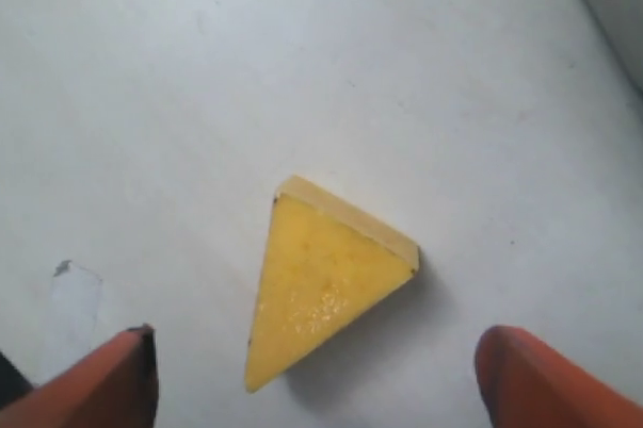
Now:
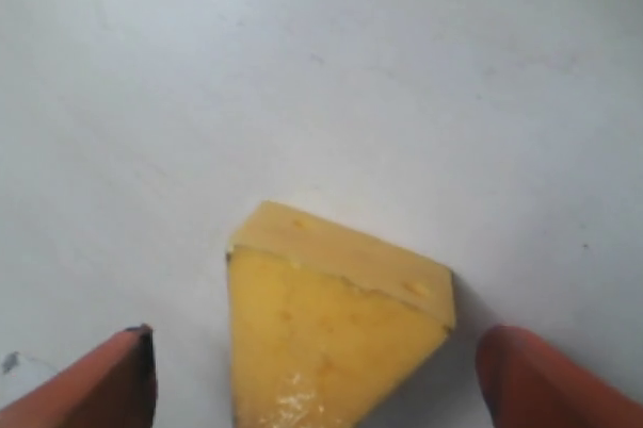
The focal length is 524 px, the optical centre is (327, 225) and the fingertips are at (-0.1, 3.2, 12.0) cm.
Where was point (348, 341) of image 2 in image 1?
[345, 270]
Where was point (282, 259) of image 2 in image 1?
[311, 207]
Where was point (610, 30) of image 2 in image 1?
[550, 101]
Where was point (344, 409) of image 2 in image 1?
[335, 317]
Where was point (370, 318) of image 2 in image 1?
[362, 257]
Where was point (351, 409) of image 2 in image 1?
[339, 317]
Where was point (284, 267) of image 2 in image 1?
[311, 214]
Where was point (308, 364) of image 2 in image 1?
[315, 282]
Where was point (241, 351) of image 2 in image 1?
[270, 266]
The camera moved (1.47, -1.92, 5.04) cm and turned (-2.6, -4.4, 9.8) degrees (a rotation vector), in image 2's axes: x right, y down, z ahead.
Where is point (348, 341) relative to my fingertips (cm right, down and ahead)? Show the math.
In image 1: (345, 270)
Lens distortion: small
With the camera's turn undone = (345, 270) rotated by (2.6, 4.4, -9.8) degrees = (391, 239)
Shift in y = 239 - 341 = -102 px
Pixels from centre = 239 - 225 = 14 px
Depth = (focal length * move down - pixels from centre * move ahead) / shift = (524 * (-1.92) - 14 * 5.04) / (-102) = (-1006.08 - 70.56) / (-102) = -1076.64 / (-102) = 10.6 cm
Right of the camera = (x - centre x) * depth / focal length = (348 - 327) * 10.6 / 524 = 0.4 cm
Down from the camera = (y - centre y) * depth / focal length = (341 - 225) * 10.6 / 524 = 2.3 cm
From the fingertips = (right, down, depth) - fingertips = (0.4, 2.3, 10.6) - (-0.1, 3.2, 12.0) = (0.5, -0.9, -1.4) cm
If I closed now, would that point be between the fingertips? maybe
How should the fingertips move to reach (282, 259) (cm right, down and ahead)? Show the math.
In image 1: (311, 207)
Lens distortion: small
With the camera's turn undone = (311, 207) rotated by (2.6, 4.4, -9.8) degrees = (346, 183)
Shift in y = 183 - 259 = -76 px
Pixels from centre = 183 - 225 = -42 px
Depth = (focal length * move down - pixels from centre * move ahead) / shift = (524 * (-1.92) - (-42) * 5.04) / (-76) = (-1006.08 - (-211.68)) / (-76) = -794.4 / (-76) = 10.5 cm
Right of the camera = (x - centre x) * depth / focal length = (282 - 327) * 10.5 / 524 = -0.9 cm
Down from the camera = (y - centre y) * depth / focal length = (259 - 225) * 10.5 / 524 = 0.7 cm
From the fingertips = (right, down, depth) - fingertips = (-0.9, 0.7, 10.5) - (-0.1, 3.2, 12.0) = (-0.8, -2.5, -1.5) cm
If I closed now, would that point be between the fingertips? no
